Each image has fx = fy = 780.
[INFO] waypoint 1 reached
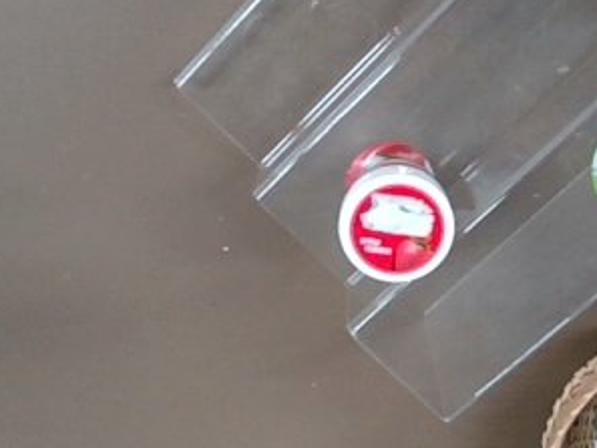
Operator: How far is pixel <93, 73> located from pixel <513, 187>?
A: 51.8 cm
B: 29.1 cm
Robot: B
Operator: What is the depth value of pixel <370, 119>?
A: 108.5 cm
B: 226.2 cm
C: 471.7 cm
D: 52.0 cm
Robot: D
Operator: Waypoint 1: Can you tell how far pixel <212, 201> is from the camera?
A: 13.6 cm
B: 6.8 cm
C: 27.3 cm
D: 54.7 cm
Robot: D
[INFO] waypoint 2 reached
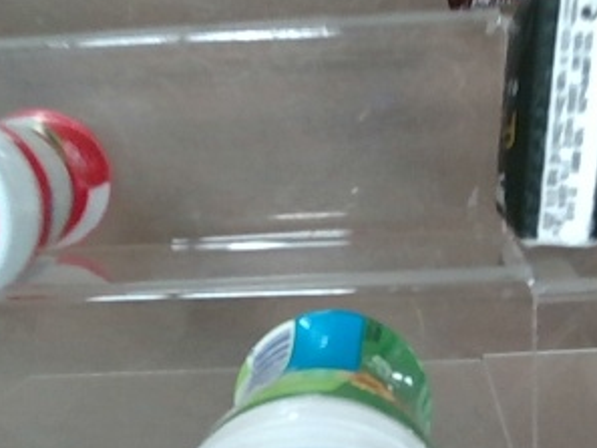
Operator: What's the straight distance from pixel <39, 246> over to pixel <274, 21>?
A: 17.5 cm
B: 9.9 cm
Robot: A
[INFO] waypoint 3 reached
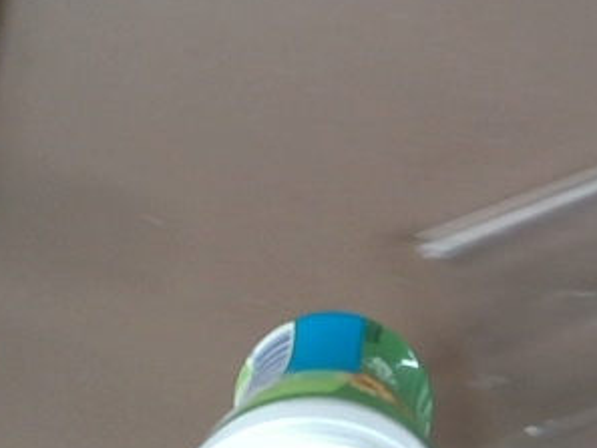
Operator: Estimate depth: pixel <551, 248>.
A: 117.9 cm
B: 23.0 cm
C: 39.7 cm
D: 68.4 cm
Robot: C
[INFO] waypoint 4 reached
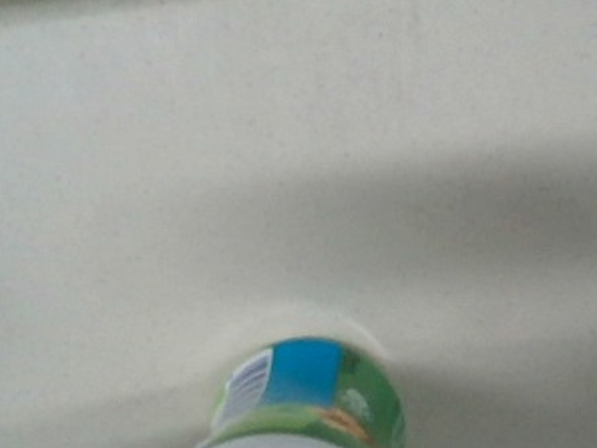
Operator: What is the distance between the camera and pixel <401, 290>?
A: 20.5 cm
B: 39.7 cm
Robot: A
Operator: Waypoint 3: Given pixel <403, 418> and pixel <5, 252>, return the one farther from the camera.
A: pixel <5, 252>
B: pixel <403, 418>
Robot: A
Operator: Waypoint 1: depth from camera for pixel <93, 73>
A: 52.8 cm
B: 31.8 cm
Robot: A
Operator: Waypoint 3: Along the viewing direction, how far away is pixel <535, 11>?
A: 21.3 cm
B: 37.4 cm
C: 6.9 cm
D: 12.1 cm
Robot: B
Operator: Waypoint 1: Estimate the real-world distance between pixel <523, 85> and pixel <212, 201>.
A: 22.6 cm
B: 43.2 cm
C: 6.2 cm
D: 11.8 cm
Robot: A
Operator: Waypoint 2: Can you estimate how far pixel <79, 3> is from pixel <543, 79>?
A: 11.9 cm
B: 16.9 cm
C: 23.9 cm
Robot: C
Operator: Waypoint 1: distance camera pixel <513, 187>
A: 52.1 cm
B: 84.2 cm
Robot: A
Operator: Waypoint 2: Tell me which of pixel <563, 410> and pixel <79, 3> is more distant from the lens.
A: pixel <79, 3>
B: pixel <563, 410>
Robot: A
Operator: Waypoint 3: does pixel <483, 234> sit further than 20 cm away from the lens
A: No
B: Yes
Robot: B
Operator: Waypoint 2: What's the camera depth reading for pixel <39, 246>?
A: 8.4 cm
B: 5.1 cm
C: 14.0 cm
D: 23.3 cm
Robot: D
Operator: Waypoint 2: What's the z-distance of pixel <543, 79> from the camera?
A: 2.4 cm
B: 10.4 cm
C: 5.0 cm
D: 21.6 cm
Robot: D
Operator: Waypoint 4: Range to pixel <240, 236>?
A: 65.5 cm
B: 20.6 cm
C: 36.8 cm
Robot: B
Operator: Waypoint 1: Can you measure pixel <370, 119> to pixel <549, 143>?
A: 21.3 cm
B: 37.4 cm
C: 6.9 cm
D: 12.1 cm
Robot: D
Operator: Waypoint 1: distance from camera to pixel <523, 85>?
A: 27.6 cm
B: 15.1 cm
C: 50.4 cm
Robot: C
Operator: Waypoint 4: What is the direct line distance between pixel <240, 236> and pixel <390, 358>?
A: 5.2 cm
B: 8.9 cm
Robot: A
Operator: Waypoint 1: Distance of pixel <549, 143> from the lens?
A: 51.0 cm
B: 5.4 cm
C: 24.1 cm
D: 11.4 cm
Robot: A
